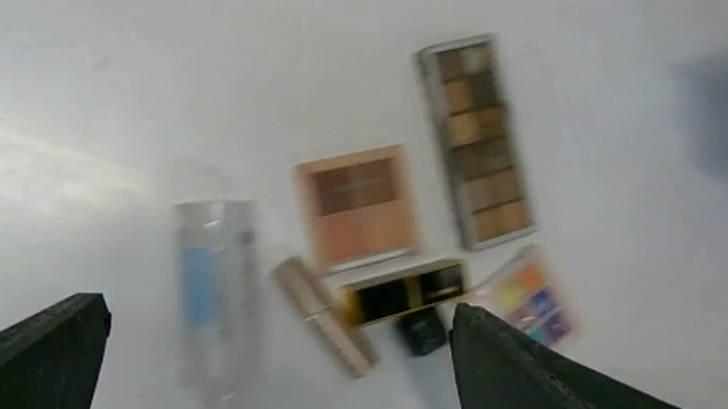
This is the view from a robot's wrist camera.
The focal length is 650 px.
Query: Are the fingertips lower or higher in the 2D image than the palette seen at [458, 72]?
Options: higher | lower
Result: lower
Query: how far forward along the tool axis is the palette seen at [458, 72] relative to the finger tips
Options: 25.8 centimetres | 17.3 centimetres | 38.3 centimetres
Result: 25.8 centimetres
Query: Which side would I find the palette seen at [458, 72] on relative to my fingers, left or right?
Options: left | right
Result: right
